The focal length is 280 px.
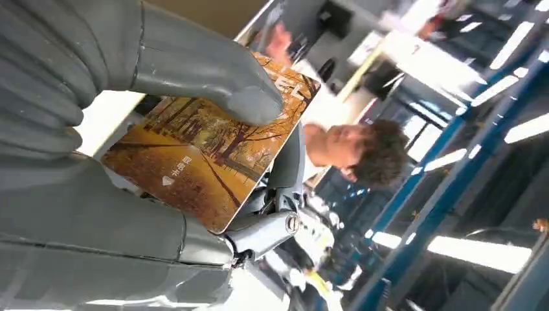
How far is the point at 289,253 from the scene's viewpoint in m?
1.918

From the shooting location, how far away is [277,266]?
1.880 metres

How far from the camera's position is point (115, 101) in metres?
0.562

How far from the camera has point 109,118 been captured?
575 mm

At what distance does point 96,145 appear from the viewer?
58.4 centimetres

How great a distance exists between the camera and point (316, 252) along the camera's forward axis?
6.279 ft

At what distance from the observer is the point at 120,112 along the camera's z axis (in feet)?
1.943
